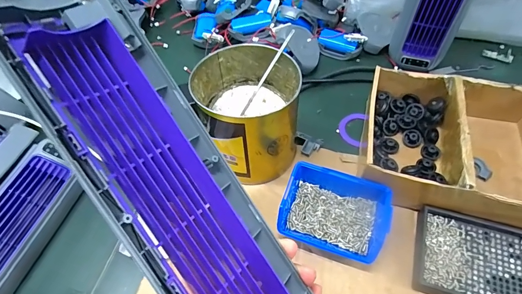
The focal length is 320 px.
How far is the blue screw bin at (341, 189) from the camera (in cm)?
36.4
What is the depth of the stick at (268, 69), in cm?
38.3
